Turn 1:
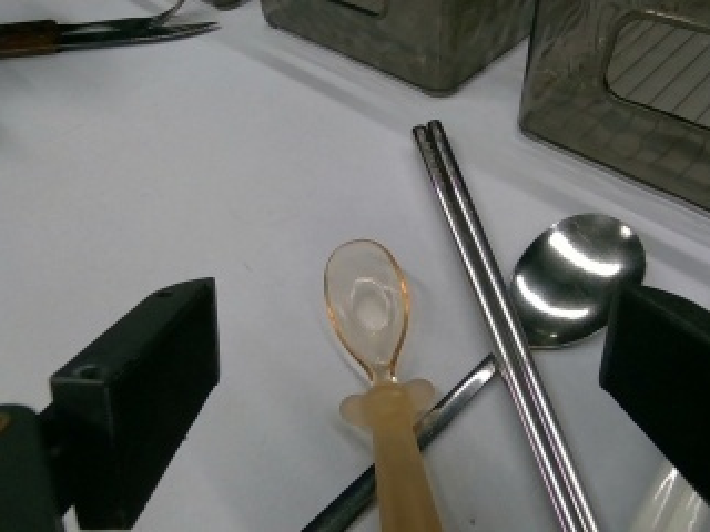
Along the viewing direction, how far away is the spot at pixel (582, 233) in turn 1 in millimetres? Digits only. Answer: 158
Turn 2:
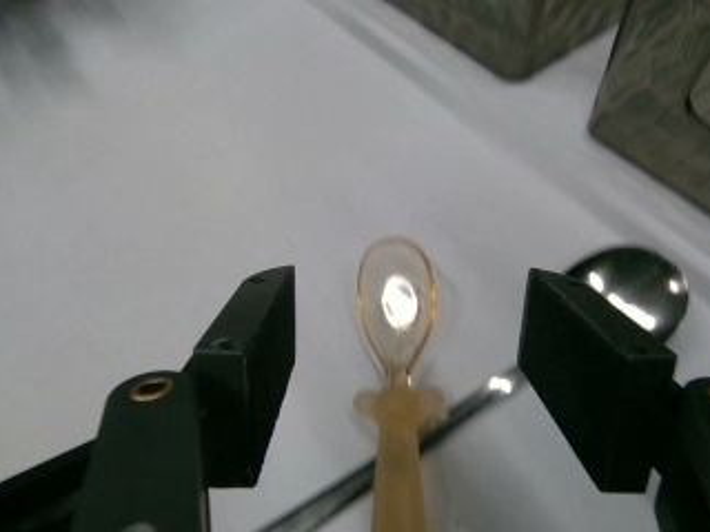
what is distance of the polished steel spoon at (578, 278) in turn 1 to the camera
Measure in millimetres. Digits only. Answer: 152
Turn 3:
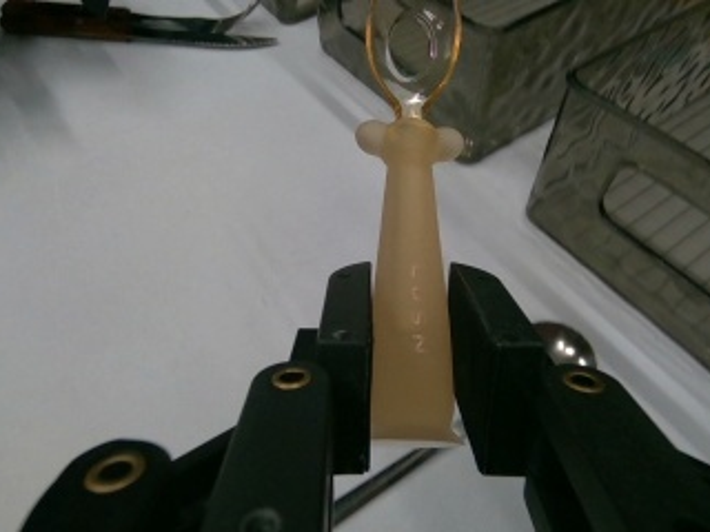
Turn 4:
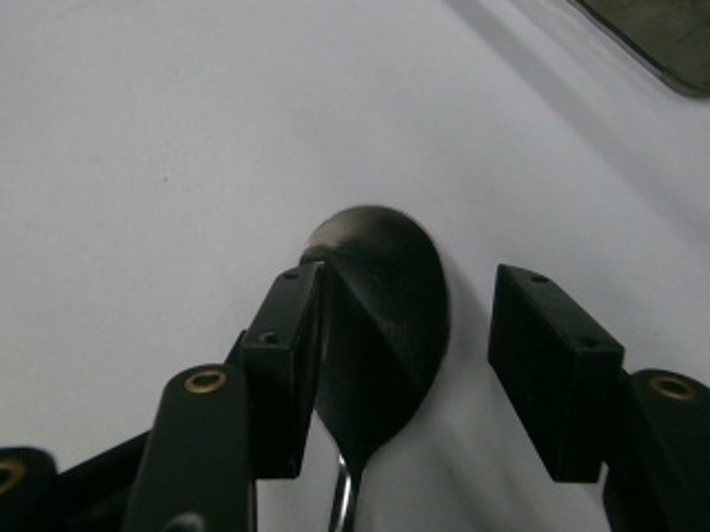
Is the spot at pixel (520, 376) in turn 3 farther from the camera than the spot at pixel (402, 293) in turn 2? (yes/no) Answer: No.
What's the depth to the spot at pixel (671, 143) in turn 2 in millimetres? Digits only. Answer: 170
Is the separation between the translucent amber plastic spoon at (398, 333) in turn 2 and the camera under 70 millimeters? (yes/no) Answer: No.
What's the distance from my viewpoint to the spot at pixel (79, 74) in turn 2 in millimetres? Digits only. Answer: 281
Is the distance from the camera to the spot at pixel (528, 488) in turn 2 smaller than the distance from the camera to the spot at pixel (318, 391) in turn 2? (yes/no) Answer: Yes.
